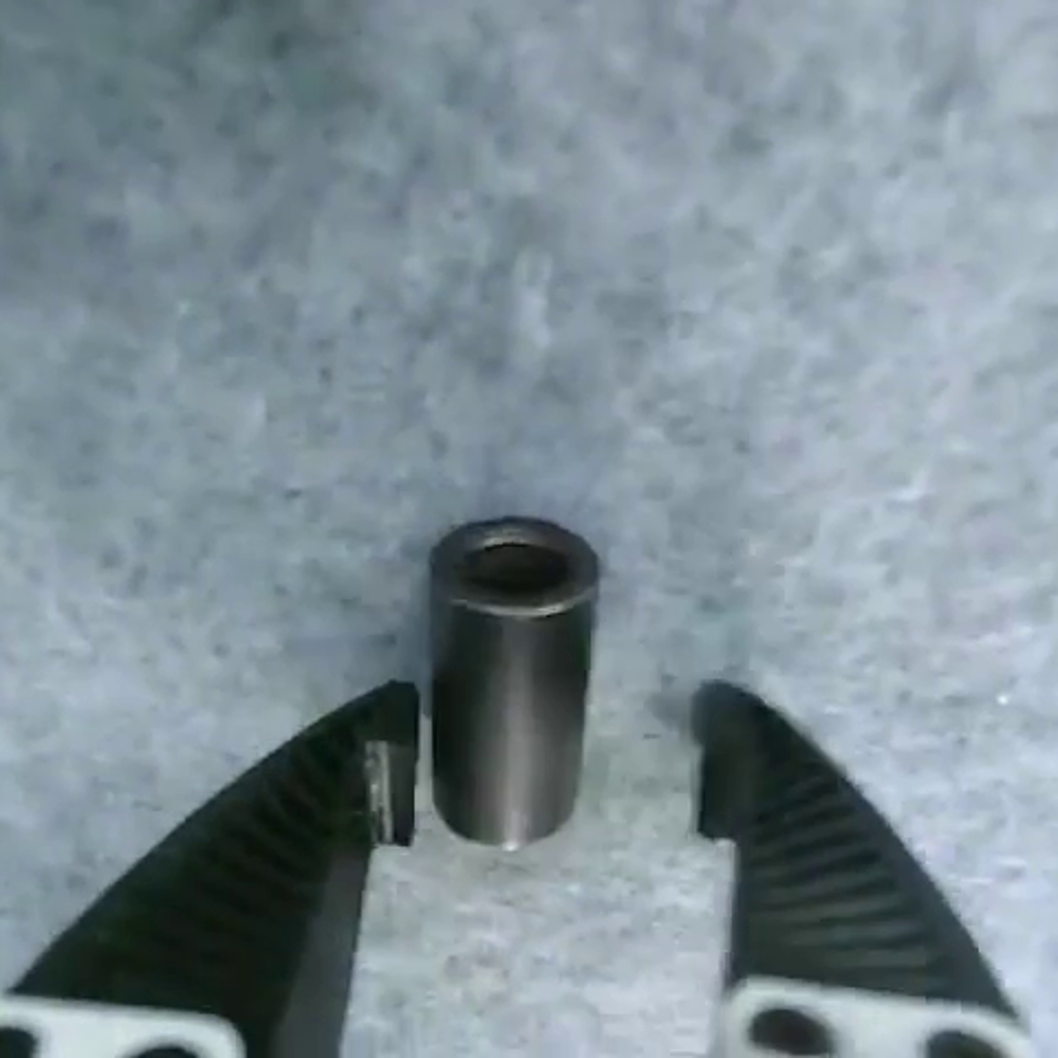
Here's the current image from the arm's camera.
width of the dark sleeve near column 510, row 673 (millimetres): 17
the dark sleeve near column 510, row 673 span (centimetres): 3.9
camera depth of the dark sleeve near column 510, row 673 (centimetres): 10.5
